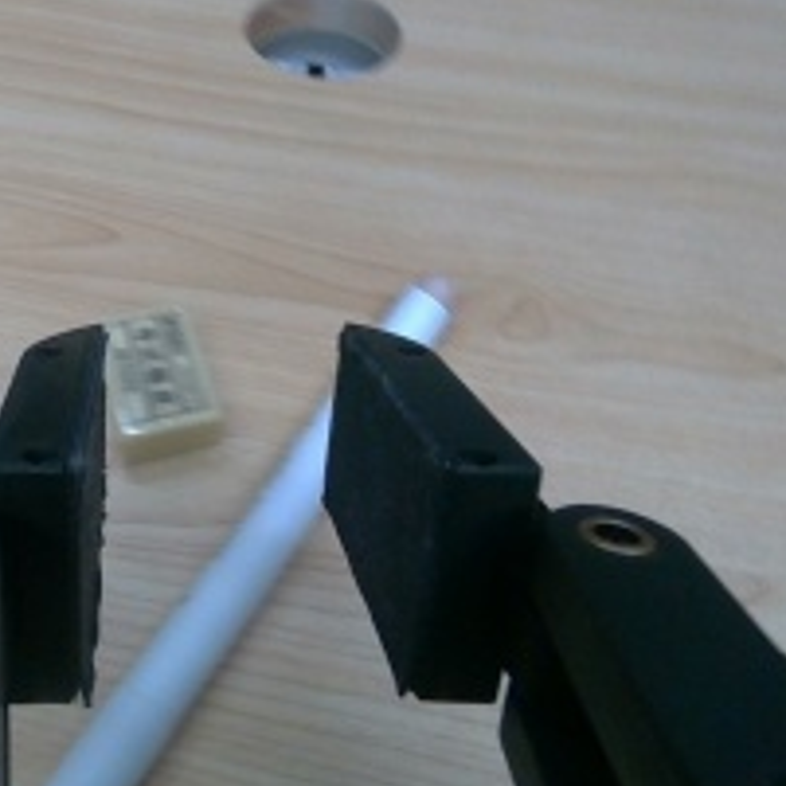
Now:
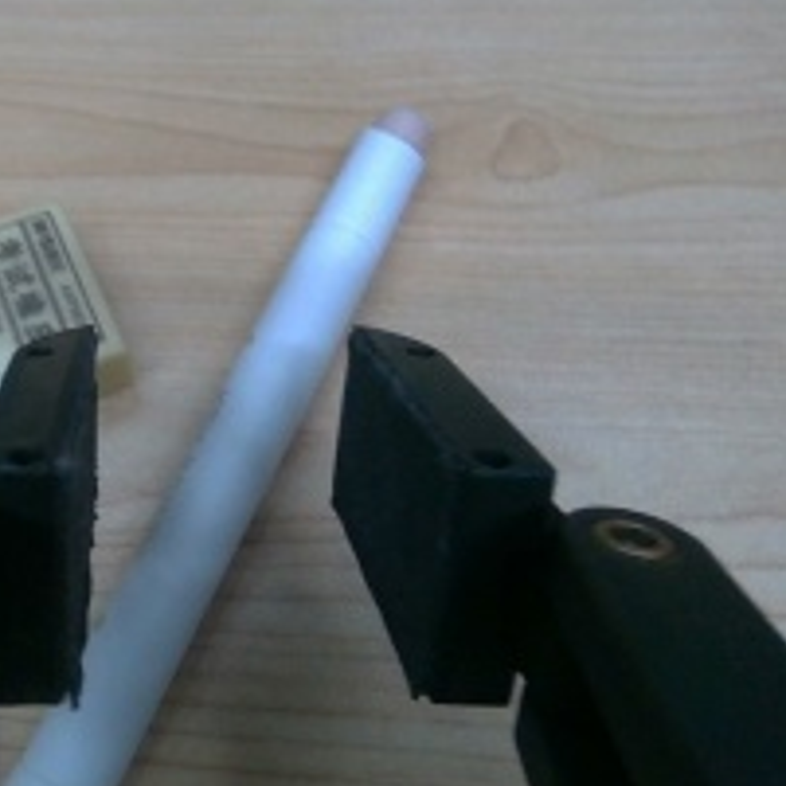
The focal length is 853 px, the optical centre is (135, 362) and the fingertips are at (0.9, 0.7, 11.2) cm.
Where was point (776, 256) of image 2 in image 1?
[698, 422]
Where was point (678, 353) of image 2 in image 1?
[616, 481]
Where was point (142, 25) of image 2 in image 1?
[253, 181]
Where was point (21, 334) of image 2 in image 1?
[149, 395]
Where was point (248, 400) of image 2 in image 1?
[304, 461]
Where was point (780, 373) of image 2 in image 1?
[687, 506]
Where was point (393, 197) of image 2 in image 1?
[423, 338]
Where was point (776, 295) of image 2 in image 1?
[694, 450]
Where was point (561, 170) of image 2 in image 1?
[550, 337]
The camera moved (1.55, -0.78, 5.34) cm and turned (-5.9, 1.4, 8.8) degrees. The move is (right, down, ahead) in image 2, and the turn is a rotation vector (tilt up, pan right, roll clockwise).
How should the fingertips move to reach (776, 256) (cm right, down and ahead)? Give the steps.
In image 1: (698, 422)
Lens distortion: small
Corrected for the turn = (698, 422) rotated by (5.9, -1.4, -8.8) degrees = (666, 250)
Shift in x = 666 - 776 = -110 px
Pixels from centre = 666 - 135 = 531 px
Depth = (focal length * move right - pixels from centre * move ahead) / shift = (853 * 1.55 - 531 * 5.34) / (-110) = (1322.15 - 2835.54) / (-110) = -1513.39 / (-110) = 13.8 cm
Right of the camera = (x - centre x) * depth / focal length = (776 - 135) * 13.8 / 853 = 10.4 cm
Down from the camera = (y - centre y) * depth / focal length = (256 - 362) * 13.8 / 853 = -1.7 cm
Offset = (right, down, depth) - fingertips = (10.4, -1.7, 13.8) - (0.9, 0.7, 11.2) = (9.5, -2.4, 2.6) cm
Between the fingers? no
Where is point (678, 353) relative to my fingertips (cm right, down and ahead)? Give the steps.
In image 1: (616, 481)
Lens distortion: small
Corrected for the turn = (616, 481) rotated by (5.9, -1.4, -8.8) degrees = (592, 320)
Shift in x = 592 - 678 = -86 px
Pixels from centre = 592 - 135 = 457 px
Depth = (focal length * move right - pixels from centre * move ahead) / shift = (853 * 1.55 - 457 * 5.34) / (-86) = (1322.15 - 2440.38) / (-86) = -1118.23 / (-86) = 13.0 cm
Right of the camera = (x - centre x) * depth / focal length = (678 - 135) * 13.0 / 853 = 8.3 cm
Down from the camera = (y - centre y) * depth / focal length = (353 - 362) * 13.0 / 853 = -0.1 cm
Offset = (right, down, depth) - fingertips = (8.3, -0.1, 13.0) - (0.9, 0.7, 11.2) = (7.4, -0.8, 1.8) cm
Between the fingers? no
